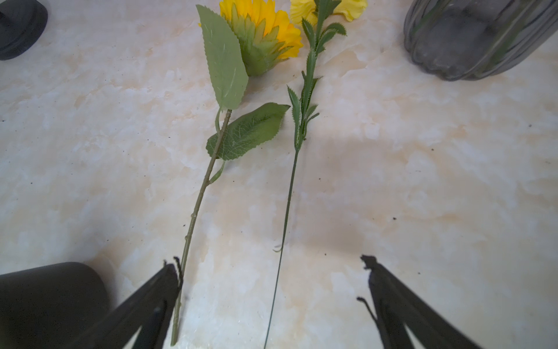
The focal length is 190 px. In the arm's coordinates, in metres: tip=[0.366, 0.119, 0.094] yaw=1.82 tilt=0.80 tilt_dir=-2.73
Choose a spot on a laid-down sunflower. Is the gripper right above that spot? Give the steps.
Laid-down sunflower: pixel (268, 35)
Spot straight below the gripper: (288, 260)
Error right in the image ≈ -0.011 m
Error up in the image ≈ 0.179 m
Image right, in the arm's axes = (cos(yaw), sin(yaw)) = (cos(1.82), sin(1.82)) = (-0.247, 0.969)
Image up, in the arm's axes = (-sin(yaw), cos(yaw)) = (-0.969, -0.247)
Move = error right × image right + error up × image up = -0.011 × (-0.247, 0.969) + 0.179 × (-0.969, -0.247) = (-0.171, -0.055) m
Goal = tip + move = (0.366, 0.119) + (-0.171, -0.055) = (0.195, 0.064) m
Distance to move = √((-0.171)² + (-0.055)²) = 0.180 m
Lined up (within 0.02 m)? 0.180 ≥ 0.02, so no
